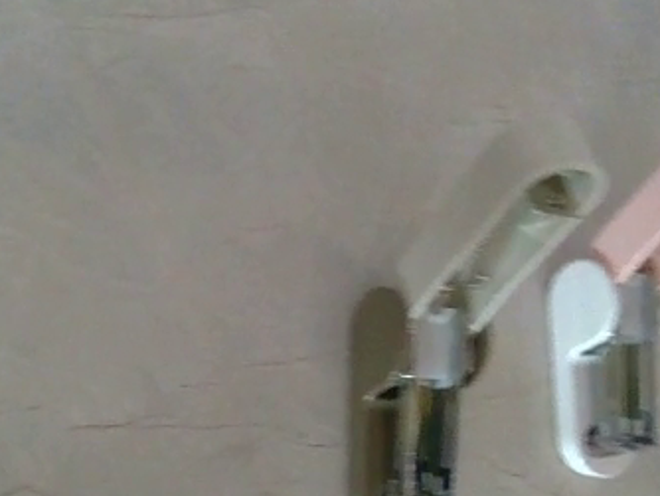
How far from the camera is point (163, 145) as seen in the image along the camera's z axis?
0.191 m

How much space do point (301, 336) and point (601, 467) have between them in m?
0.105

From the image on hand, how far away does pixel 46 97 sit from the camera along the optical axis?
0.180 meters

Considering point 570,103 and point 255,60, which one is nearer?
point 255,60

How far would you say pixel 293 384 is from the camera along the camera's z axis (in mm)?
197

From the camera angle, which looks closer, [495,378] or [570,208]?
[570,208]

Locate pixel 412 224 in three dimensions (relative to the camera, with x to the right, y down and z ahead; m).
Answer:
(0.023, -0.006, 0.222)

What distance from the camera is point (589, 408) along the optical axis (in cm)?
22.9

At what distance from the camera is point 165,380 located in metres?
0.182

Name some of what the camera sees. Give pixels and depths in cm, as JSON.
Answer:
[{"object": "stapler", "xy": [619, 330], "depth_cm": 22.7}]

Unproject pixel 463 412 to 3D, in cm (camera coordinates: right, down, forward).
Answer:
(3.8, 4.7, 22.1)

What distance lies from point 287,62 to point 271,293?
2.43 inches

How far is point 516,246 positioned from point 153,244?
3.37 inches

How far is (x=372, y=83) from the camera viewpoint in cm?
22.3

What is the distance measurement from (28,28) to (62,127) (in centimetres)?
2.3

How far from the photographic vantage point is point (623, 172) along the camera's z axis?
0.265 metres

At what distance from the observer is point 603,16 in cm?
27.1
